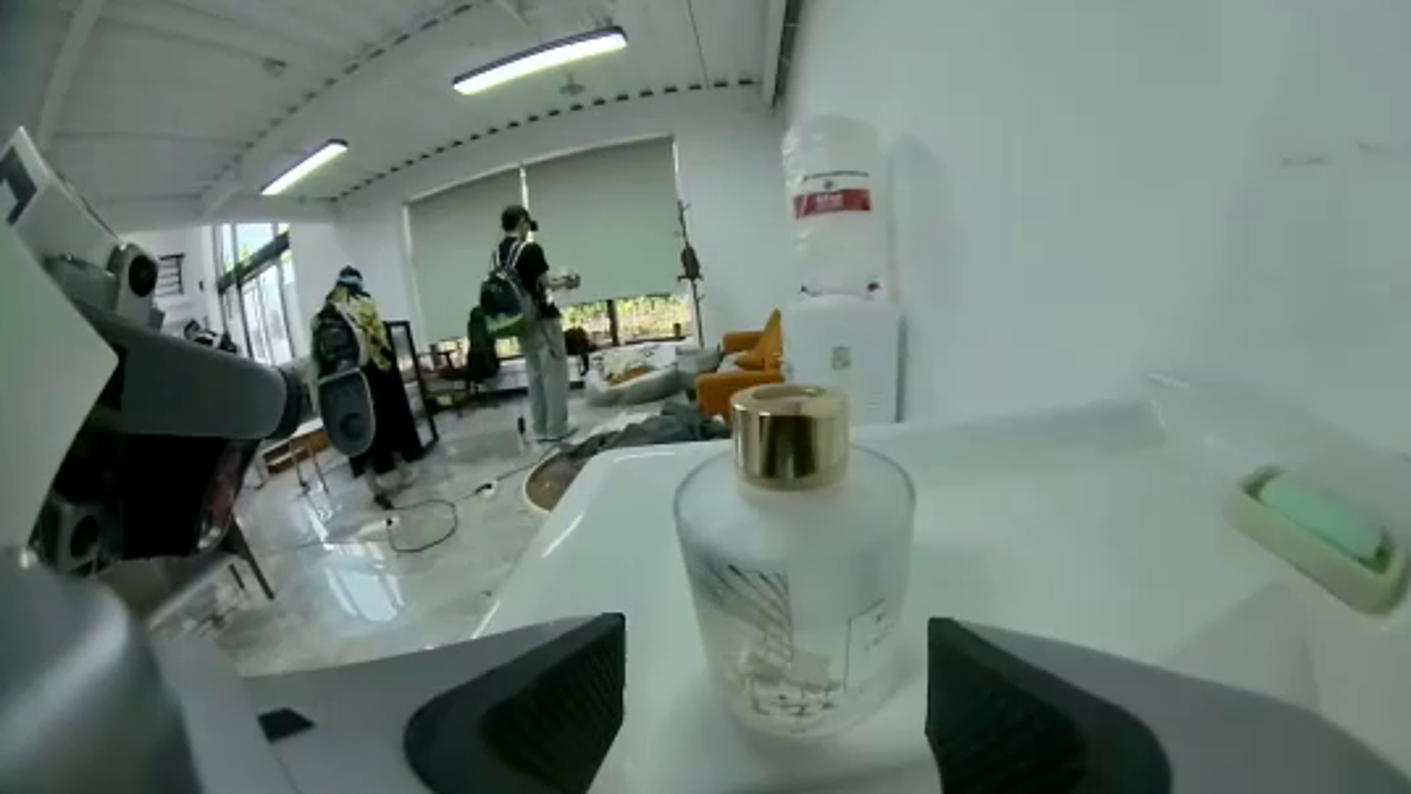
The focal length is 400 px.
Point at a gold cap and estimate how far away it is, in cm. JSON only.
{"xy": [792, 429], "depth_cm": 9.6}
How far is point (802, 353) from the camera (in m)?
1.01
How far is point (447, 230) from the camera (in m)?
3.61
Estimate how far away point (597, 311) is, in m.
4.10
